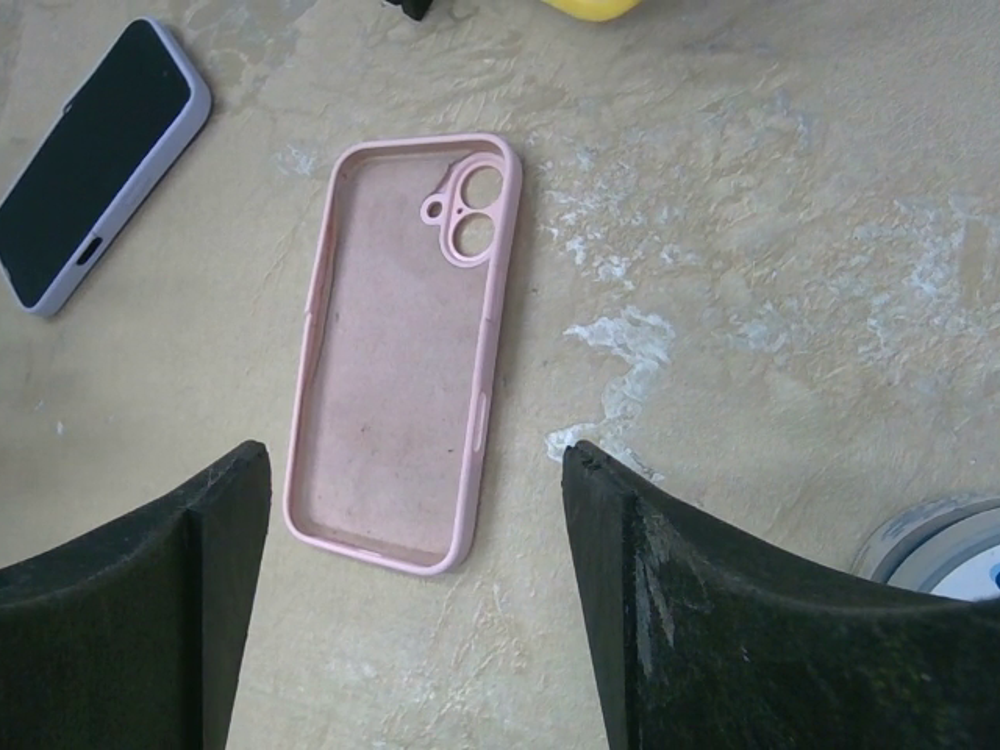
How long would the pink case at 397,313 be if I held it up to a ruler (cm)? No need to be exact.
I make the pink case at 397,313 about 15 centimetres.

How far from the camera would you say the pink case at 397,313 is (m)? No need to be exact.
That's 0.25 metres.

